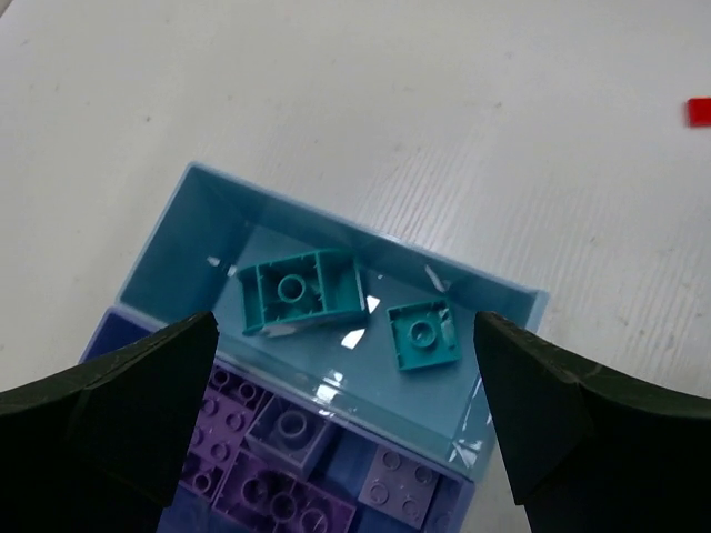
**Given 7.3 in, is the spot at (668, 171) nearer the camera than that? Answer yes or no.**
No

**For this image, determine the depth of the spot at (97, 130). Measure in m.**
0.301 m

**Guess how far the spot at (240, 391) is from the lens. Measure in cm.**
21.7 cm

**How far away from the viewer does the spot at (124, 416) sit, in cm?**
9.4 cm

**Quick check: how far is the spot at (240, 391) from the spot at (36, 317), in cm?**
15.8 cm

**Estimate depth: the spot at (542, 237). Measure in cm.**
24.3 cm

